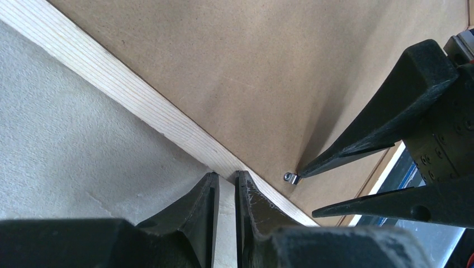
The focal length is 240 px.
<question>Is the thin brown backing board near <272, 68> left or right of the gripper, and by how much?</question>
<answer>29 mm to the right</answer>
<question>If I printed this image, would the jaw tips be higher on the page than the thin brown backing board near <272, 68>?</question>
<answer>no</answer>
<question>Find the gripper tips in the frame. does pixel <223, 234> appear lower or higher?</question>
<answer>lower</answer>
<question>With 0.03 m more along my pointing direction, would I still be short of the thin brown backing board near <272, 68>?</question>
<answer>yes</answer>
